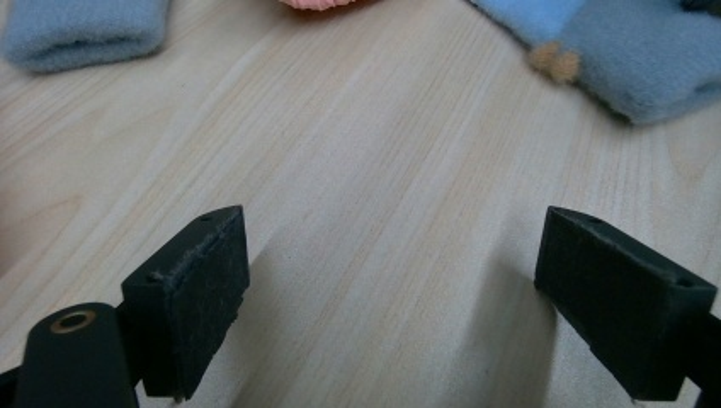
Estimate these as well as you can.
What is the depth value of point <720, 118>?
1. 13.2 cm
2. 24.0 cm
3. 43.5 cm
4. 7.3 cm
1

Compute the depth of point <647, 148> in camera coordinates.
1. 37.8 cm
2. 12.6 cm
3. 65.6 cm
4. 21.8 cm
2

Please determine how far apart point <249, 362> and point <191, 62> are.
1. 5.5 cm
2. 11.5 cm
2

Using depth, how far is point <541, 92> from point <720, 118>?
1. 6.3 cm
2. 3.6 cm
1

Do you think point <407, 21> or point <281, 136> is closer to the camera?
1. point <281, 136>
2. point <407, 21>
1

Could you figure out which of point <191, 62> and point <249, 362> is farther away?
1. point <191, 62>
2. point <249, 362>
1

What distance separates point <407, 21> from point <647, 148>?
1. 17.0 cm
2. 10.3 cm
2

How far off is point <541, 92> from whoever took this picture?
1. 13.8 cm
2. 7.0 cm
1

